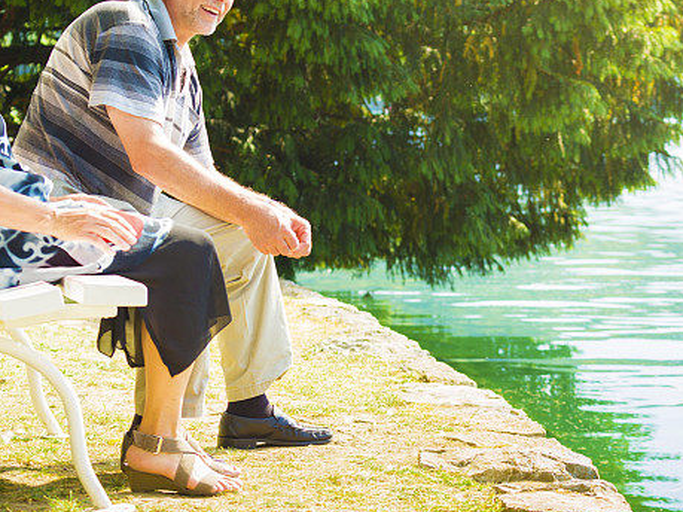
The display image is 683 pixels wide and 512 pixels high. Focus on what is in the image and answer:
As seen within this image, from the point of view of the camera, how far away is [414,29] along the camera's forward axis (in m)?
24.0

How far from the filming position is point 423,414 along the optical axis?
33.6 feet

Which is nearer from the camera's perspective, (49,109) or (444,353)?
(49,109)

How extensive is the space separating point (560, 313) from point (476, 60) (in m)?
6.77

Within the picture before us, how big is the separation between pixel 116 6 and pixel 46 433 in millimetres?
1844

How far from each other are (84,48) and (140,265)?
92 centimetres

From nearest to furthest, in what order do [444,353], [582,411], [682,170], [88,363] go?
[88,363]
[582,411]
[444,353]
[682,170]

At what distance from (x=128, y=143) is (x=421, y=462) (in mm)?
1770

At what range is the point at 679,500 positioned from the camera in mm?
14460

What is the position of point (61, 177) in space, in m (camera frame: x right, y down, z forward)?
(-0.81, -0.23, 7.76)

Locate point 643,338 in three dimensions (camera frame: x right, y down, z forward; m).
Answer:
(3.00, 0.82, 26.33)

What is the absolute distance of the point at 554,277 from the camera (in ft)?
125

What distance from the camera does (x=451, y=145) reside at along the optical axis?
79.8 ft

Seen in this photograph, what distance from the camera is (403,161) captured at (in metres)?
24.1

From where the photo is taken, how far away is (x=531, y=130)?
24015 millimetres

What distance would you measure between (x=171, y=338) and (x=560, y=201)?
21457 mm

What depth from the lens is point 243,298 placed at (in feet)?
27.7

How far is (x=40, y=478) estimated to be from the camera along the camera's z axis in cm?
771

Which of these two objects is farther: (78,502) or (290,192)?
(290,192)

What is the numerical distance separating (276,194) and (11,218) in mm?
15987

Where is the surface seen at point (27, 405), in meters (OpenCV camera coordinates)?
(-1.16, 0.55, 9.90)

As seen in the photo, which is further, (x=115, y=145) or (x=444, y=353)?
(x=444, y=353)

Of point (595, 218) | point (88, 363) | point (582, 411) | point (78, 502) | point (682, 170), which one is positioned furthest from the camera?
point (595, 218)
